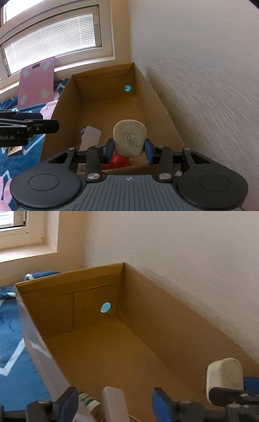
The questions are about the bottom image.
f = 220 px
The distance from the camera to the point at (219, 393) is 8 inches.
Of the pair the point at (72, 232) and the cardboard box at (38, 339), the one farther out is the point at (72, 232).
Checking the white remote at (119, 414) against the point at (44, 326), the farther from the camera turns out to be the point at (44, 326).
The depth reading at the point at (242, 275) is 12 inches.
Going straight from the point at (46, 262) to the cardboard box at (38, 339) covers 14 inches.
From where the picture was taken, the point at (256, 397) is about 6 inches away.
